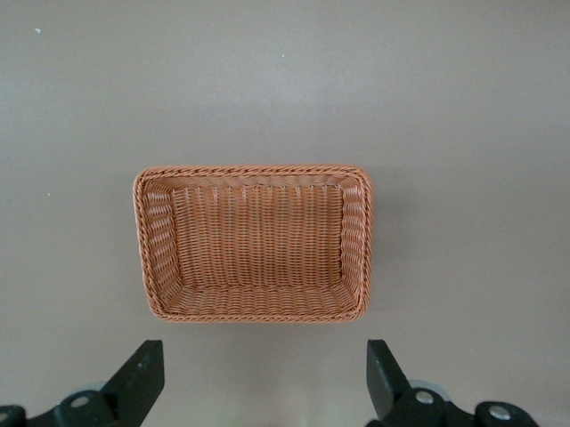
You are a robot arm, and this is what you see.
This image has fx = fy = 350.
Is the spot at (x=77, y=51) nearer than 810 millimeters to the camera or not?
yes

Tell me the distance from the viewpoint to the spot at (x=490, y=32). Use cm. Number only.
48.9

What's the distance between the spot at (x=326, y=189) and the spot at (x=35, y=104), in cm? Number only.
46.3

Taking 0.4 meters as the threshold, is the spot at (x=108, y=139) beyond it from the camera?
yes

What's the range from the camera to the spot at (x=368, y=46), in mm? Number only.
496

